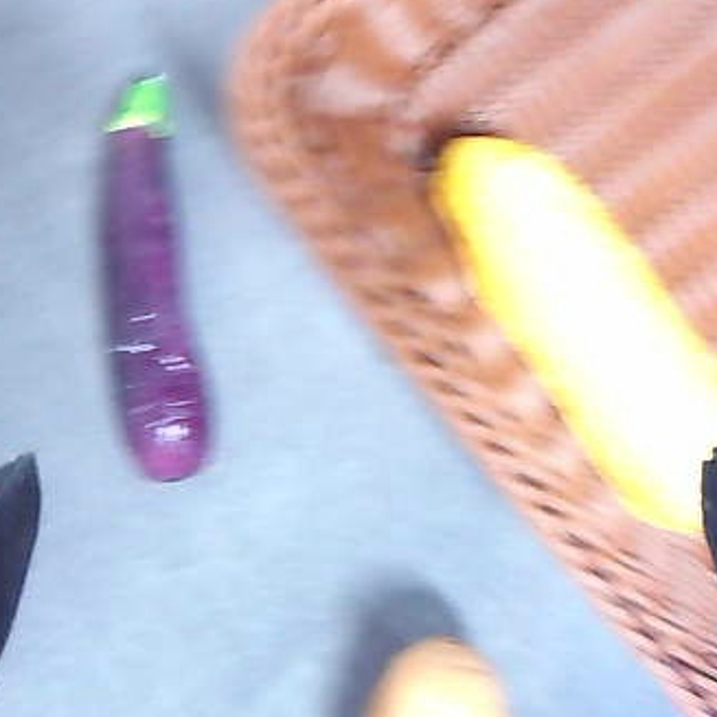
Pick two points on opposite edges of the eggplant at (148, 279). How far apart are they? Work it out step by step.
Physical size: about 3.4 cm
Edges: (101, 286), (180, 276)
Size in pixels = sqrt((180 - 101)^2 + (286 - 276)^2) = 80 px
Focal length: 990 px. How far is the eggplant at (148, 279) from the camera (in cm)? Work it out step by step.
Distance from the camera = focal length * physical size / size in pixels = 990 * 3.4 / 80 = 42.1 cm
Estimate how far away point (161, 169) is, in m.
0.417
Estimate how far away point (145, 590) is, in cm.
40.2
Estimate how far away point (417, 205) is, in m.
0.396
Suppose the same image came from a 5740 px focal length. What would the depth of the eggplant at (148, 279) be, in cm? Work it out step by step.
Distance from the camera = focal length * physical size / size in pixels = 5740 * 3.4 / 80 = 243.9 cm
